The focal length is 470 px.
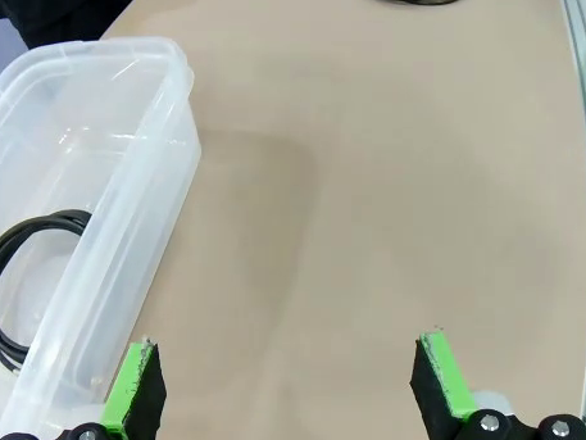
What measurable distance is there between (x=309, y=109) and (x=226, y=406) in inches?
11.02

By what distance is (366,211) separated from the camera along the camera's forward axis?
375 mm

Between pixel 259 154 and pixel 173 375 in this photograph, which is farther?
pixel 259 154

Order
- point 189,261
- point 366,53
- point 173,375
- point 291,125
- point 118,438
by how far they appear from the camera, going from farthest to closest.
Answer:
1. point 366,53
2. point 291,125
3. point 189,261
4. point 173,375
5. point 118,438

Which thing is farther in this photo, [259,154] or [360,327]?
[259,154]

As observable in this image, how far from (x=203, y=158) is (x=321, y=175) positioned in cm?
11.3

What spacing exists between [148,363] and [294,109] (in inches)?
14.03

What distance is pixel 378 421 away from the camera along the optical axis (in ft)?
0.950

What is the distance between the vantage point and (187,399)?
12.36 inches

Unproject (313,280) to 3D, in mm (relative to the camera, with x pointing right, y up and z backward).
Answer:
(16, -46, -350)

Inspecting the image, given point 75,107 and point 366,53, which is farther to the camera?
point 366,53

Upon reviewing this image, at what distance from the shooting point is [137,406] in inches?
4.27

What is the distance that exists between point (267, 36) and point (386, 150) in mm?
218

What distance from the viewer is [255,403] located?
307 millimetres

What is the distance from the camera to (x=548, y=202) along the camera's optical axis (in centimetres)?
35.7

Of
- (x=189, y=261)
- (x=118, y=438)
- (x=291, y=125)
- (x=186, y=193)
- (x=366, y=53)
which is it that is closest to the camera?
(x=118, y=438)

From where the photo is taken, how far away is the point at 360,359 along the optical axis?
31.4 cm

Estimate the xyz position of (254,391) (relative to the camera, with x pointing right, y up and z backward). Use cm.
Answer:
(-2.7, -12.1, -31.1)

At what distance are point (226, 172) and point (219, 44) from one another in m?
0.195

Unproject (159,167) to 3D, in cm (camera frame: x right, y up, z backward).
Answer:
(-9.8, 3.9, -33.3)

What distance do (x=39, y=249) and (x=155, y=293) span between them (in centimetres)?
13.6

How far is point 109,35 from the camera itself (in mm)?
573

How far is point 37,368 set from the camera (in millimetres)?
221
